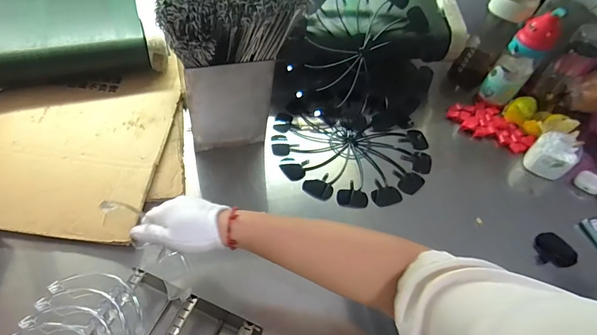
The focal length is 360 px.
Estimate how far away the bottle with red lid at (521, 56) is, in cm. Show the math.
Endpoints: (561, 7), (484, 102)
True size ≈ 27.0 cm
Apparent size = sqrt((561 - 484)^2 + (102 - 7)^2) = 122 px
Distance = focal length * true size / apparent size = 360 * 27.0 / 122 = 79.7 cm
